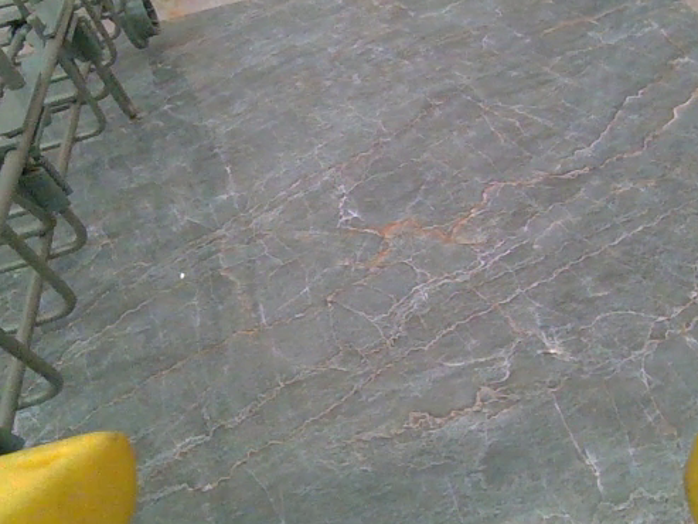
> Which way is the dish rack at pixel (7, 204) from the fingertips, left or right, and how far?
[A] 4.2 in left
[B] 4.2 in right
A
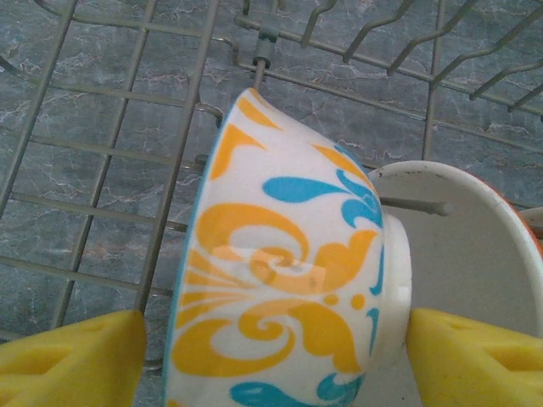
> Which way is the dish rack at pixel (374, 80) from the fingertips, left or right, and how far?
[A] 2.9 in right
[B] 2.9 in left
A
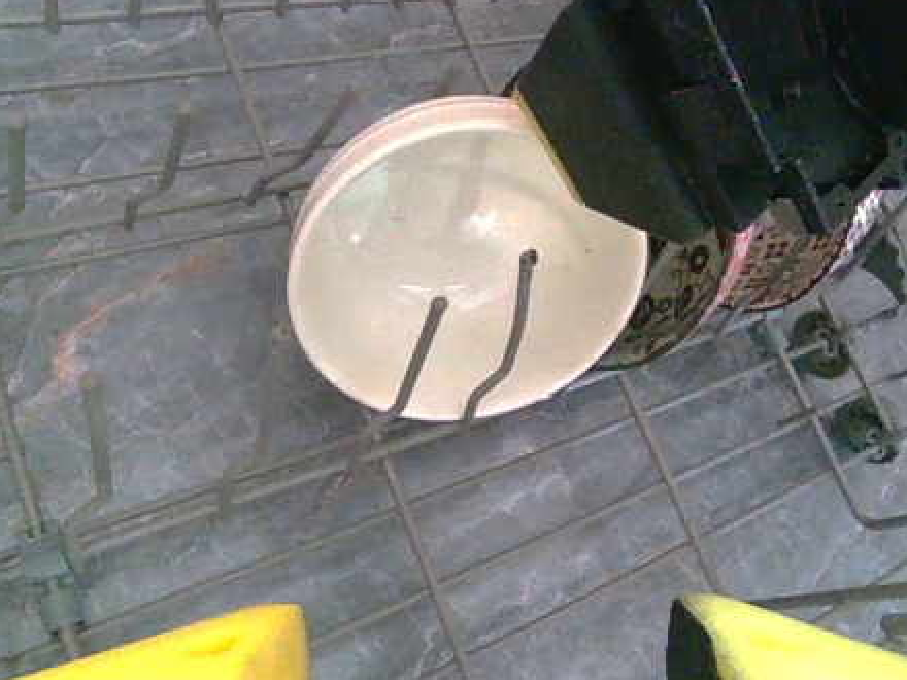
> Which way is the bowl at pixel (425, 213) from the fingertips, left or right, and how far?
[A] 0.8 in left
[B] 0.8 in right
A
